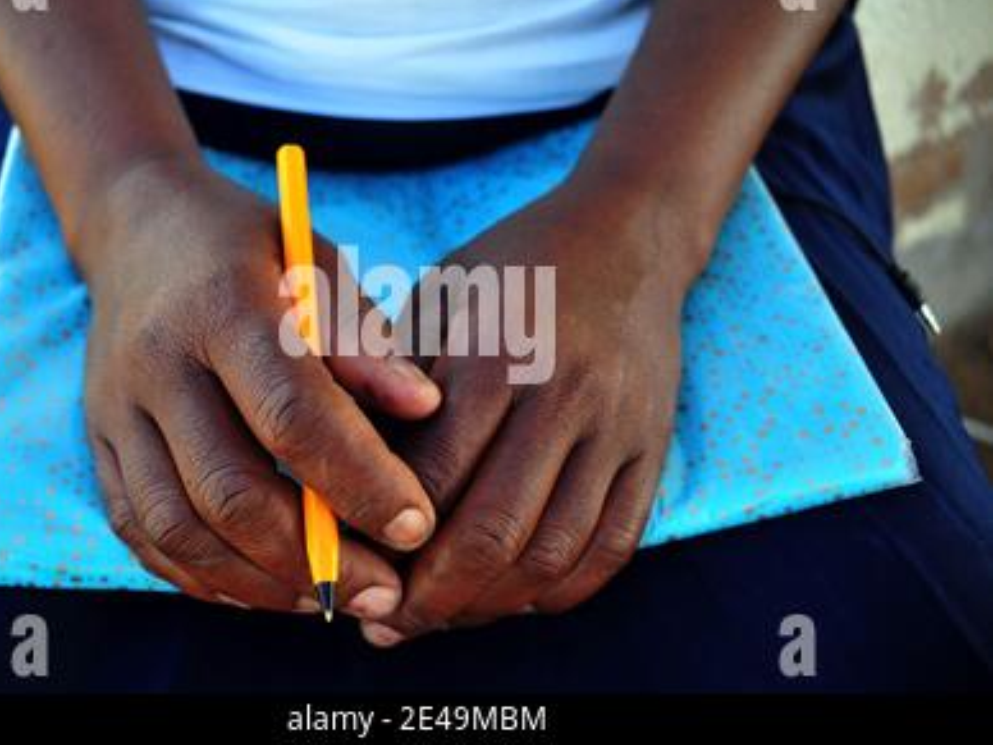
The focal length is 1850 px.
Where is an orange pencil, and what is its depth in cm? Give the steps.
Pixel: (308, 331)
Edges: (287, 147), (328, 618)
Span in pixels = sqrt((328 - 287)**2 + (618 - 147)**2) = 473 px
Actual span ~ 14.1 cm
Depth = focal length * actual span / span in pixels = 1850 * 14.1 / 473 = 55.1 cm
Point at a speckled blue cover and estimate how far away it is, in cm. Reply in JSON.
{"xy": [728, 408], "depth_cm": 58.1}
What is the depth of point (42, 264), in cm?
62.3
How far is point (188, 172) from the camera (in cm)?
59.1
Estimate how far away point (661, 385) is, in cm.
56.4
